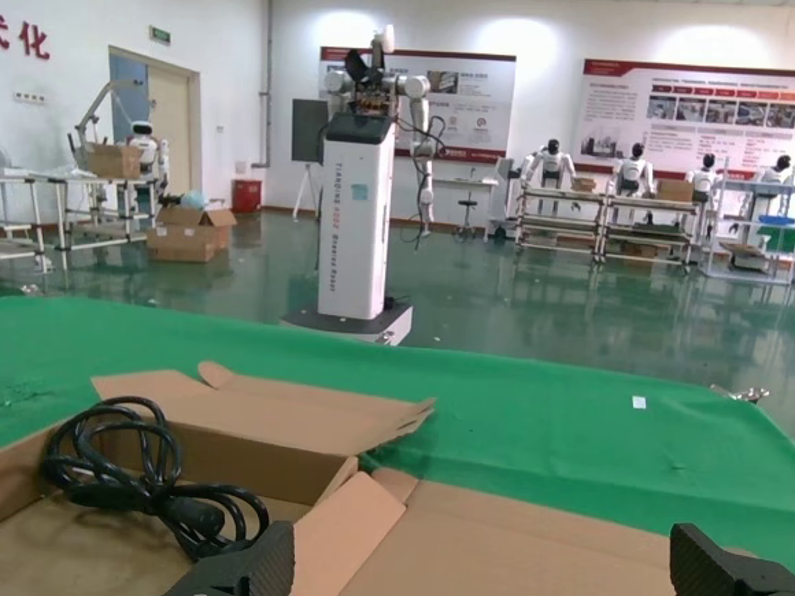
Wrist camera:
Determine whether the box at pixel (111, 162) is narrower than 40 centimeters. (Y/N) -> Y
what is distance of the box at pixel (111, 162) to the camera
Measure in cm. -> 453.8 centimeters, roughly.
